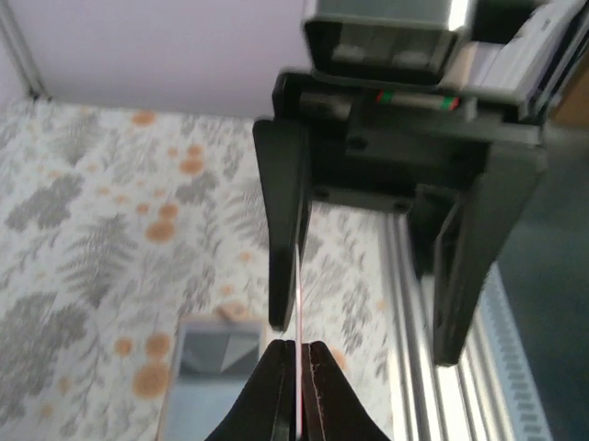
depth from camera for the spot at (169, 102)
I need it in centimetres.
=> 83 cm
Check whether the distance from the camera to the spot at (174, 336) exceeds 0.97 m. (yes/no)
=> no
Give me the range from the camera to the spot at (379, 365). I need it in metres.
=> 0.46 m
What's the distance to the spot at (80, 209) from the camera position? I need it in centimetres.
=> 59 cm
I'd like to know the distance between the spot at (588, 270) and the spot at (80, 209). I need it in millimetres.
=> 747 mm
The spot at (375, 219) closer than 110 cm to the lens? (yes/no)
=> yes
